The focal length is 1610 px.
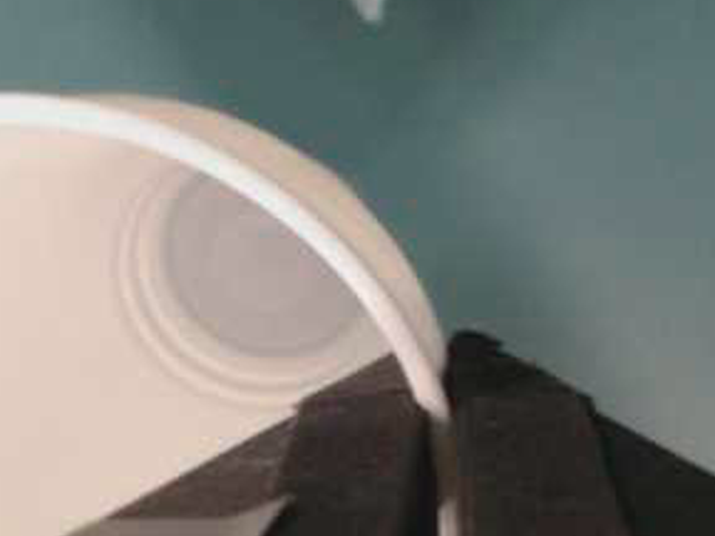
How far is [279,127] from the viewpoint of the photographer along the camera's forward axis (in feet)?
0.822

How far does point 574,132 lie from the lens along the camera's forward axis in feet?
0.784

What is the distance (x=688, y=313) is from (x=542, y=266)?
0.024 meters

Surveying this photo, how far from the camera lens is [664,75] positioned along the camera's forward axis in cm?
23.3

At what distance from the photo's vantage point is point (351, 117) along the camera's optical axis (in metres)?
0.247

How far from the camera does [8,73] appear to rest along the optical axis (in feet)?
0.849

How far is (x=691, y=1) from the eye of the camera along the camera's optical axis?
8.98 inches

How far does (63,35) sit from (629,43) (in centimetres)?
8.7

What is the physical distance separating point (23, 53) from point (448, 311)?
7.7cm

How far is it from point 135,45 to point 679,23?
3.26 inches

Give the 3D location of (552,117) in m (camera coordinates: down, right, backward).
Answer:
(-0.022, 0.029, -0.239)

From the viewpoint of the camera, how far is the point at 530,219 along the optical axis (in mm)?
245

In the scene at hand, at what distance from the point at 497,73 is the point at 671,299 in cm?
4.3

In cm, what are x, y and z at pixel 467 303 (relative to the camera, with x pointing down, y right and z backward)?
(0.6, 1.7, -25.1)

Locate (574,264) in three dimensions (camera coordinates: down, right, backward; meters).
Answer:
(-0.001, 0.033, -0.246)

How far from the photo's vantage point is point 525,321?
25.0 cm

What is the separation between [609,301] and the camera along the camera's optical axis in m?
0.246
